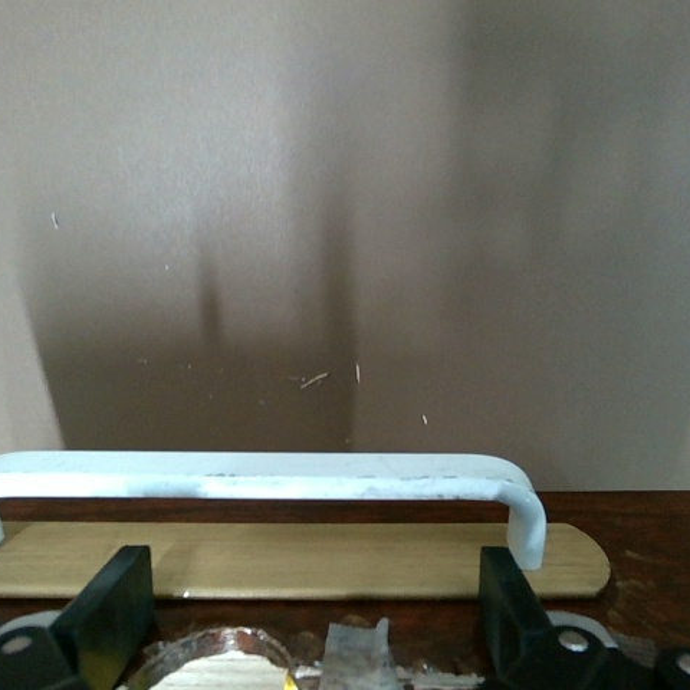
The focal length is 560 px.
what is distance of the handle near x=249, y=477 to the camera
Options: 9.2 centimeters | 15.4 centimeters
15.4 centimeters

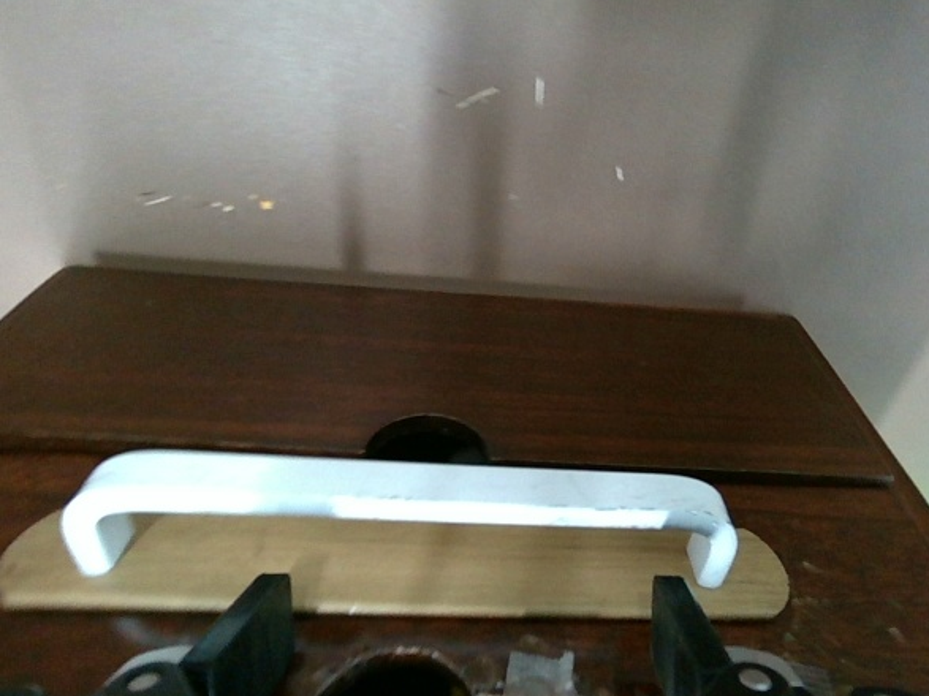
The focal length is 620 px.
what is distance of the white bar handle to the camera
Options: 60.0 centimeters | 14.4 centimeters | 29.4 centimeters
14.4 centimeters

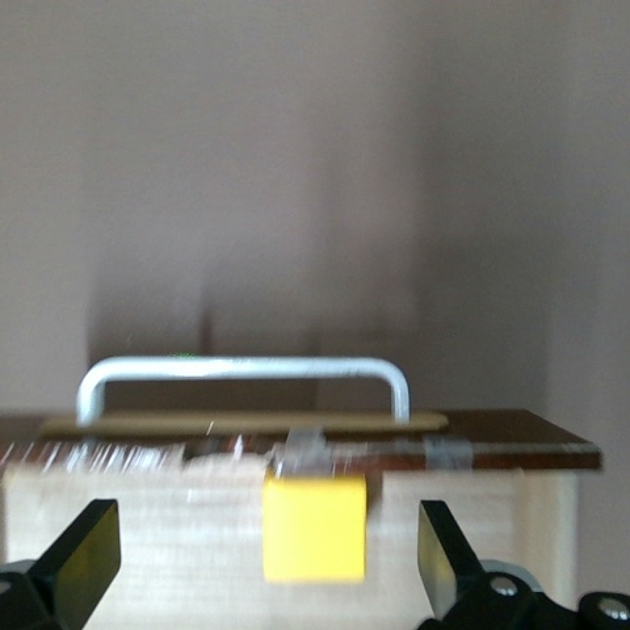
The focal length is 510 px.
what is distance of the block to the camera
Options: 13.4 centimeters | 3.1 centimeters | 27.6 centimeters | 6.5 centimeters
27.6 centimeters

